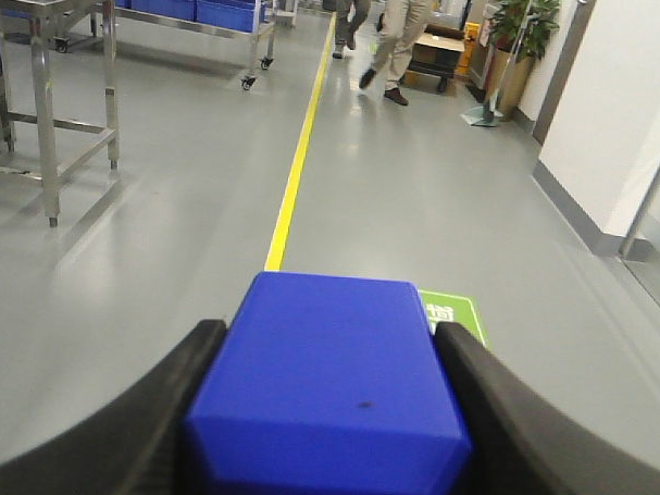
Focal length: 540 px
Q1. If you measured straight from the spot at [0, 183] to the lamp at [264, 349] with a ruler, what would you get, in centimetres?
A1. Not visible.

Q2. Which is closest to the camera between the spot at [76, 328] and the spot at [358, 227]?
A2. spot at [76, 328]

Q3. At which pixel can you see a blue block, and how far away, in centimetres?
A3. [327, 391], 9 cm

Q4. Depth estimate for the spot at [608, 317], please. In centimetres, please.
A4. 211

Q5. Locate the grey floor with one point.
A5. [160, 233]

